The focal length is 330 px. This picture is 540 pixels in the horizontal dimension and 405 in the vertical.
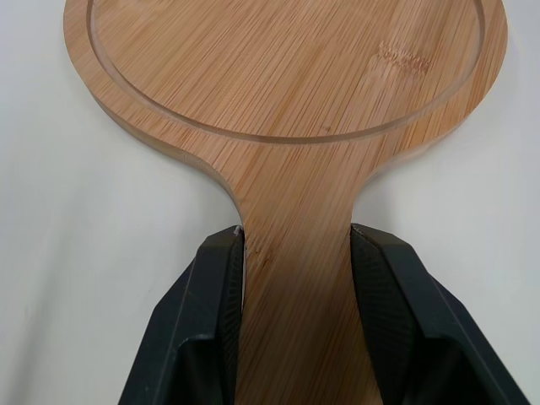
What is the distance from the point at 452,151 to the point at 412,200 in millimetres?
33

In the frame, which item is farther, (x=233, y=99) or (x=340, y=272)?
(x=233, y=99)

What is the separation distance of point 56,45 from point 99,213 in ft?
0.284

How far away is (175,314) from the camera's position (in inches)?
2.45

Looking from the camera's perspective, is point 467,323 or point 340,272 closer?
point 467,323

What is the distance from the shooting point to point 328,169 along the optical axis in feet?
0.345

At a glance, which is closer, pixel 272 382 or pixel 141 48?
pixel 272 382

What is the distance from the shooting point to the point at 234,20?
0.135 meters

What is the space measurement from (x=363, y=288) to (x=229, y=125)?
2.68 inches

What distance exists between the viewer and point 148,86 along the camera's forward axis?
12.0 cm

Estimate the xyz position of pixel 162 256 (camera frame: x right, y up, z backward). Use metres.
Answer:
(-0.036, -0.017, -0.108)

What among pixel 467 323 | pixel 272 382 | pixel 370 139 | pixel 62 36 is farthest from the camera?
pixel 62 36

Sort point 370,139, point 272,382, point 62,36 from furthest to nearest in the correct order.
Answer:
1. point 62,36
2. point 370,139
3. point 272,382

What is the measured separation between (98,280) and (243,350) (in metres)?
0.052

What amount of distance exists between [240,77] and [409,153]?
6.7 centimetres

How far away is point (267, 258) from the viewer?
9.4 centimetres

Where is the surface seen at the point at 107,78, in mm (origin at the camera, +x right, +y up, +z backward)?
(-60, 47, -121)

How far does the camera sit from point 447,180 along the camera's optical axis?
128mm

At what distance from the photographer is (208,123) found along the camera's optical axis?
11.3cm

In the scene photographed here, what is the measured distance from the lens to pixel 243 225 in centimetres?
9.7

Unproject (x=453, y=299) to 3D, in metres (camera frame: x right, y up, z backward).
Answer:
(0.036, -0.018, -0.064)

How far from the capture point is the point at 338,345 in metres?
0.086

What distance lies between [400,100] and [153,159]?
0.308ft
